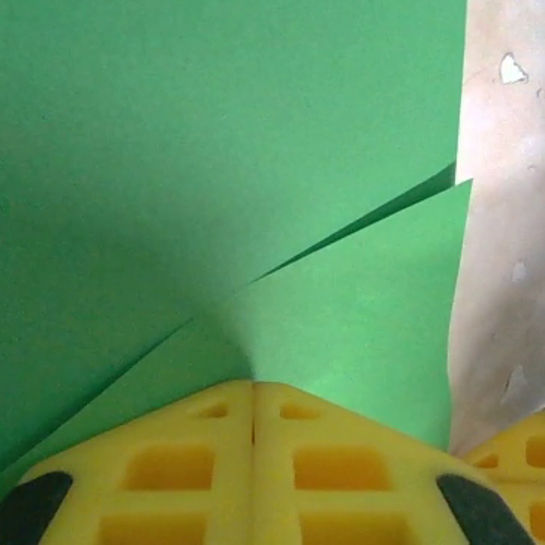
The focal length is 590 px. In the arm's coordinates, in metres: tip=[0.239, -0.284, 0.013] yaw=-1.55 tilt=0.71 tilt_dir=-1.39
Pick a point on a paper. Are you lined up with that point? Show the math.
Paper: at (78, 12)
Going straight down, the gripper lands at: (249, 408)
Error right in the image ≈ -0.023 m
Error up in the image ≈ 0.061 m
Image right, in the arm's axes = (cos(yaw), sin(yaw)) = (cos(-1.55), sin(-1.55)) = (0.021, -1.000)
Image up, in the arm's axes = (-sin(yaw), cos(yaw)) = (1.000, 0.021)
Move = error right × image right + error up × image up = -0.023 × (0.021, -1.000) + 0.061 × (1.000, 0.021) = (0.061, 0.024) m
New position = tip + move = (0.239, -0.284) + (0.061, 0.024) = (0.300, -0.260) m
Length of the move = √(0.061² + 0.024²) = 0.066 m
Lined up (within 0.02 m)? 0.066 ≥ 0.02, so no
